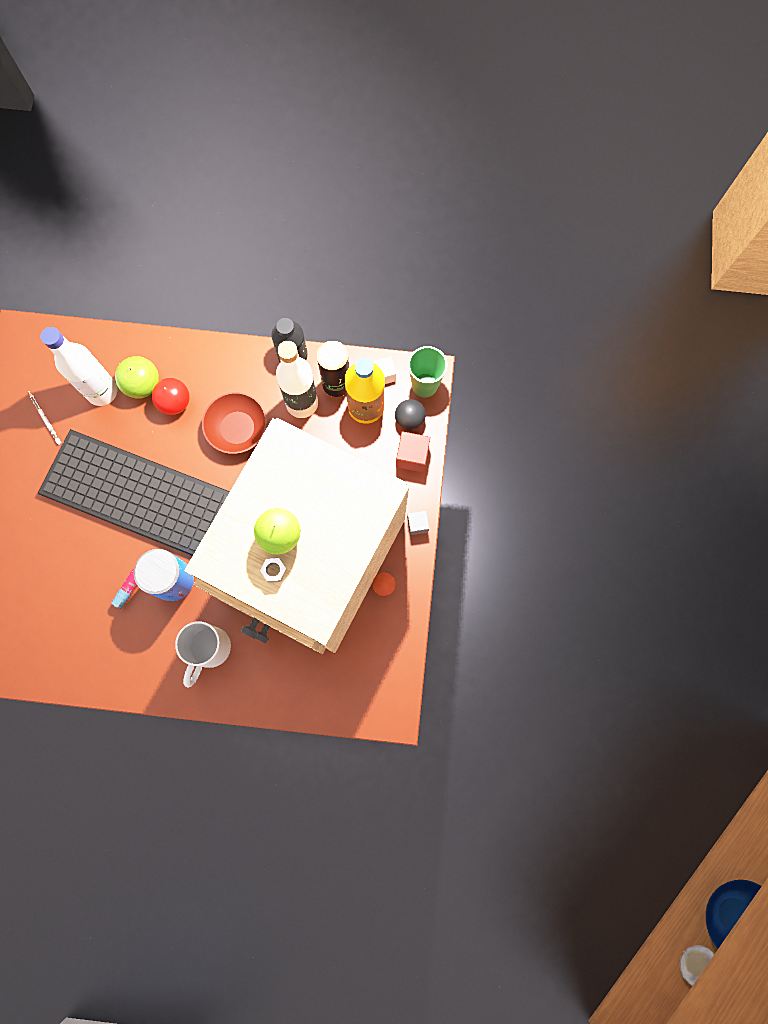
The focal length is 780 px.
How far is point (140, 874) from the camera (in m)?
2.012
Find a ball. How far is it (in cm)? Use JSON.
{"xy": [383, 584], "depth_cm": 133.8}
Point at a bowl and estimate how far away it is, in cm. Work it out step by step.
Position in the image: (234, 422)
Endpoints: (234, 392), (234, 453)
Size in the image = 453 - 392 = 61 px
True size: about 11.2 cm
Depth = focal length * true size / size in the image = 780 * 11.2 / 61 = 143.2 cm
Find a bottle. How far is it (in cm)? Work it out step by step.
Position in the image: (80, 368)
Endpoints: (65, 377), (90, 353)
Size in the image = sqrt((90 - 65)^2 + (377 - 353)^2) = 35 px
True size: about 5.8 cm
Depth = focal length * true size / size in the image = 780 * 5.8 / 35 = 129.3 cm
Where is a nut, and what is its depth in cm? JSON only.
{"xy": [268, 565], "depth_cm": 113.3}
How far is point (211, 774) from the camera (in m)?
2.067
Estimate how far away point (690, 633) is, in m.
2.153
